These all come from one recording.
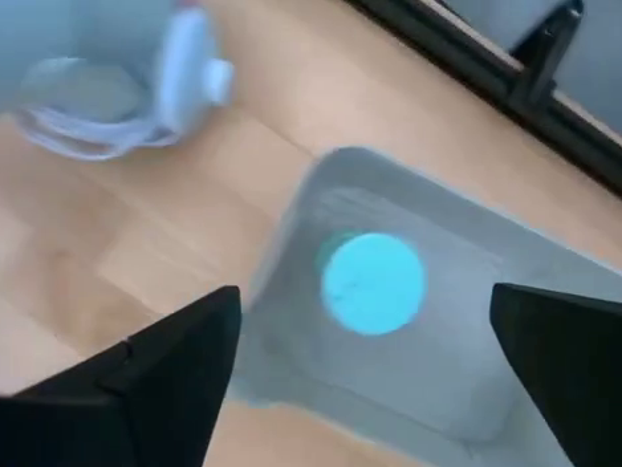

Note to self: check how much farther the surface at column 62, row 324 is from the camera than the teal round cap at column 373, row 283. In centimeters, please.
Around 9.9 centimetres.
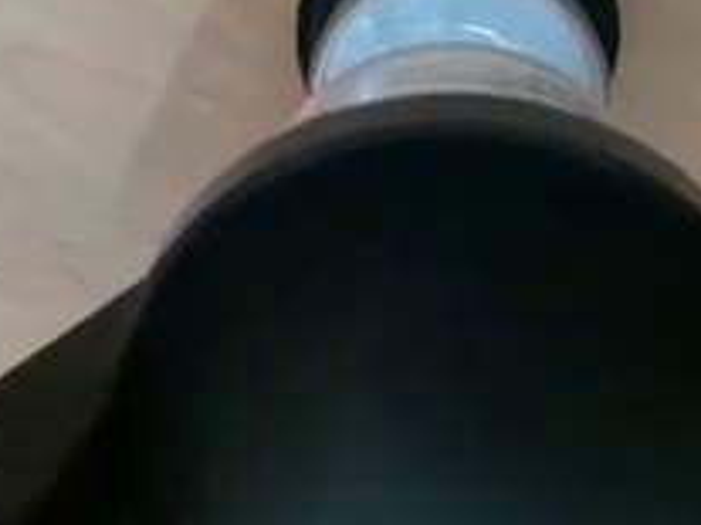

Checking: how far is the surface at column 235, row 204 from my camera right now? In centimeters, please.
Around 7.0 centimetres.
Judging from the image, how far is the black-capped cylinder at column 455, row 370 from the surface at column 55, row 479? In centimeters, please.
Around 2.6 centimetres.
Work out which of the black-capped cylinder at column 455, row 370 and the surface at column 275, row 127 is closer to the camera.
The black-capped cylinder at column 455, row 370.
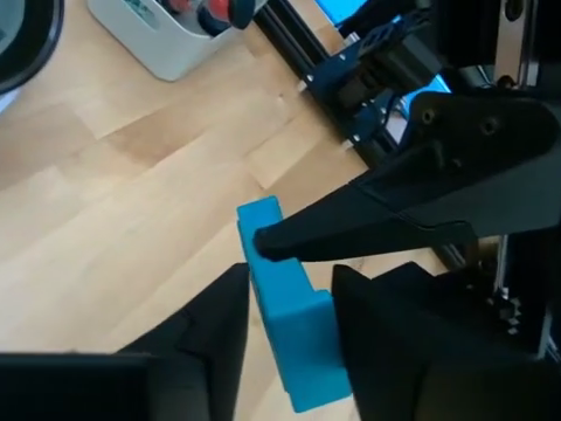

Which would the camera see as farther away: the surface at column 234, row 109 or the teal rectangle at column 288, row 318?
The surface at column 234, row 109.
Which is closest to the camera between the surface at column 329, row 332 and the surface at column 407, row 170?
The surface at column 329, row 332.
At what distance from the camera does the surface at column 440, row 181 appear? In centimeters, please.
Around 10.6 centimetres.
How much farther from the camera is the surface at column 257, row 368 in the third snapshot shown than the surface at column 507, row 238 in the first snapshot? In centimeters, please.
10.3 centimetres.
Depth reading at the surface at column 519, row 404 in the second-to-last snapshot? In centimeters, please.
Around 7.3 centimetres.
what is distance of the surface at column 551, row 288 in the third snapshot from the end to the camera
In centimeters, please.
Around 28.1 centimetres.
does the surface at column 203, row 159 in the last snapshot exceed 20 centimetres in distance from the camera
Yes.
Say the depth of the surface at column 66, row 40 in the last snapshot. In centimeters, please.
Around 35.7 centimetres.
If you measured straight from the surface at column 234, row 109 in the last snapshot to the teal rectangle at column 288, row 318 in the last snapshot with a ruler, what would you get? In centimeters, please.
Around 40.5 centimetres.
